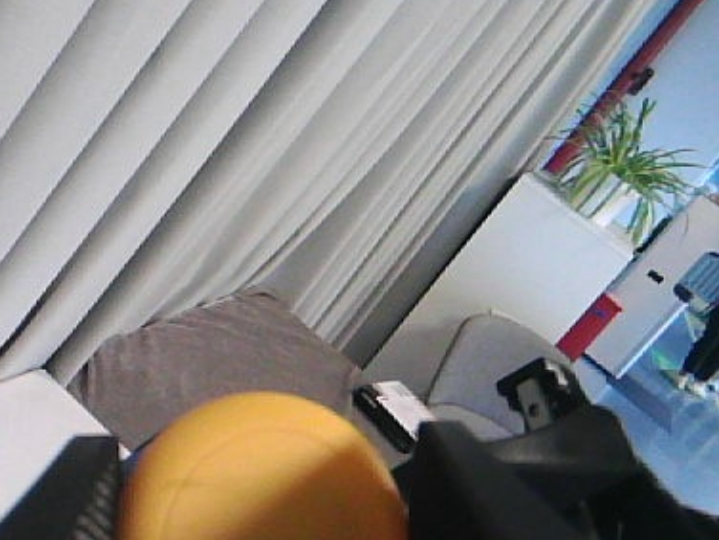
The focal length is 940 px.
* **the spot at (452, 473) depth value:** 104mm.
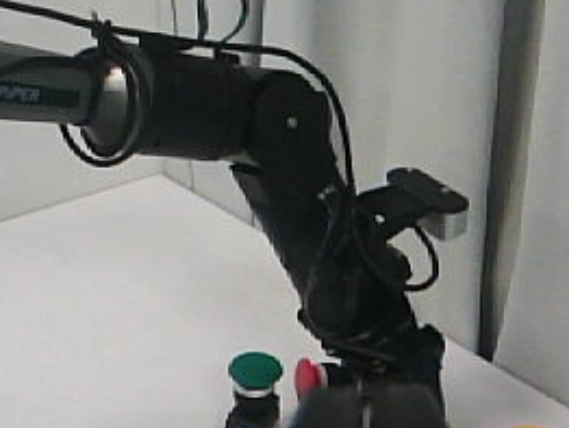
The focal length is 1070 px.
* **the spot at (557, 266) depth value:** 814mm.
